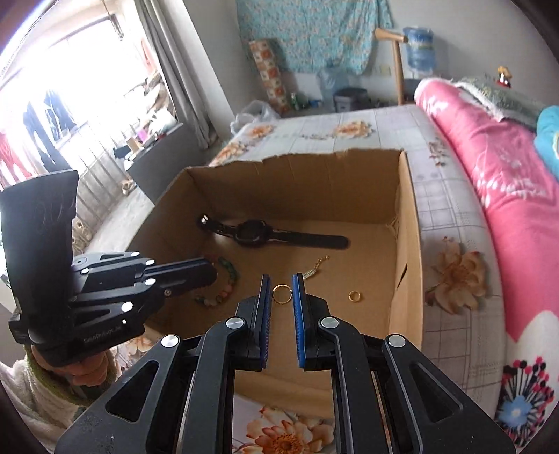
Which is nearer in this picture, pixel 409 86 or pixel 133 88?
pixel 409 86

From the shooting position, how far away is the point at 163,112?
1.43 m

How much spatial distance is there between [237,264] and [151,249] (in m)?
0.12

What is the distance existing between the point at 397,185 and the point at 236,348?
0.778ft

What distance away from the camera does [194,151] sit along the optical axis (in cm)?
156.0

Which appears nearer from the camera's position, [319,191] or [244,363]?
[244,363]

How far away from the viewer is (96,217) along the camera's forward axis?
177.8 cm

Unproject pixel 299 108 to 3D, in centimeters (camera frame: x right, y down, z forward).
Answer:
(16.8, -116.7, 178.9)

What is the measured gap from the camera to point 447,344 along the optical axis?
14.5 centimetres

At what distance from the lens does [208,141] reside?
1.74m

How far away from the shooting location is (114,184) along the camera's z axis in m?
1.93

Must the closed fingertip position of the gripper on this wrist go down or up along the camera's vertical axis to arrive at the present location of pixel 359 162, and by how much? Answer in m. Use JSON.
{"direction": "up", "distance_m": 0.113}

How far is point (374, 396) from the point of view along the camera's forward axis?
0.04 m

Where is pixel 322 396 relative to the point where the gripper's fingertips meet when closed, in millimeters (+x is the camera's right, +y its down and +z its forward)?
(40, 126, 35)

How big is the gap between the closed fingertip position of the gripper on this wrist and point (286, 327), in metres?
0.13

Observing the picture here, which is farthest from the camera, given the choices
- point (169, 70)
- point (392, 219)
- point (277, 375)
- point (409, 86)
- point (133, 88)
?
point (133, 88)

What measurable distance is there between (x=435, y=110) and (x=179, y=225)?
685 mm

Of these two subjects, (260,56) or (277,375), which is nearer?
(277,375)

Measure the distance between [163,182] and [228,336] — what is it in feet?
5.59

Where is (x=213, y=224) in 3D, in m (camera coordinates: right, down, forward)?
(-0.108, -0.013, 0.331)

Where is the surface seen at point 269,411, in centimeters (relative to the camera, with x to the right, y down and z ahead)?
(-1.2, 19.2, 17.1)

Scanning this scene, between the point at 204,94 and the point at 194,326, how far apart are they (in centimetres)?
183.3

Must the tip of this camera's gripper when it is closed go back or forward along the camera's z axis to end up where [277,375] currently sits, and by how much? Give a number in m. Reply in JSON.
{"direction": "forward", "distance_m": 0.069}

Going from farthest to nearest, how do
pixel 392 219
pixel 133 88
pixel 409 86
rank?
pixel 133 88
pixel 409 86
pixel 392 219

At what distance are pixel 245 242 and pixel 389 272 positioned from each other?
19.8cm

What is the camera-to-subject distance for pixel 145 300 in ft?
0.31

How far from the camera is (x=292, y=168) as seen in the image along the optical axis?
0.25m
